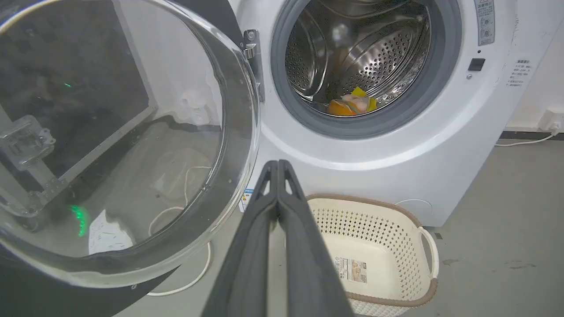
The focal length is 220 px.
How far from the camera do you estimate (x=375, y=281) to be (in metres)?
0.536

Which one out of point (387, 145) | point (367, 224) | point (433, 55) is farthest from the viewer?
point (367, 224)

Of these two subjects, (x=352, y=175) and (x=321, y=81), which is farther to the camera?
(x=321, y=81)

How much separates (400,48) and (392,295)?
0.683 metres

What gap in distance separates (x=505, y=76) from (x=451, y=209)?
360 mm

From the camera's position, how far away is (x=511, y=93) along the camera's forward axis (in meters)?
0.370

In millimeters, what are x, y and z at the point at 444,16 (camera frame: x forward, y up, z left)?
(335, 226, -266)

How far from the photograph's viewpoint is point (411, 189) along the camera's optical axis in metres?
0.541

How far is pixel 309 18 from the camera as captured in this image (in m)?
0.679

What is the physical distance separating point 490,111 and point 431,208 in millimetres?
290

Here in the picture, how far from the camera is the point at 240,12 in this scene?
1.231 feet

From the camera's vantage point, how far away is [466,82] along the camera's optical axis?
391mm

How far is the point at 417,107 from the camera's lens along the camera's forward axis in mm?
435

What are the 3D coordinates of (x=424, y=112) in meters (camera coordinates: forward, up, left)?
(0.440, 0.086, -0.297)

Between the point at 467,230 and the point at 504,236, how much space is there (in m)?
0.099

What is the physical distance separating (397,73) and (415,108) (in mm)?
263

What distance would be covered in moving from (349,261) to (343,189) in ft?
0.650

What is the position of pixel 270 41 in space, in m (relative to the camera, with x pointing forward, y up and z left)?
(0.403, 0.213, 0.020)

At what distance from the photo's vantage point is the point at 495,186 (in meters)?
0.755

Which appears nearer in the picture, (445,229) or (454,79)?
(454,79)

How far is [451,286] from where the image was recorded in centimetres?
51.6

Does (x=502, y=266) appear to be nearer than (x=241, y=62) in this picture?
No

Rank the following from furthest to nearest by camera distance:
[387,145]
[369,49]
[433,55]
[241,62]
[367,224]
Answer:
1. [369,49]
2. [367,224]
3. [387,145]
4. [433,55]
5. [241,62]
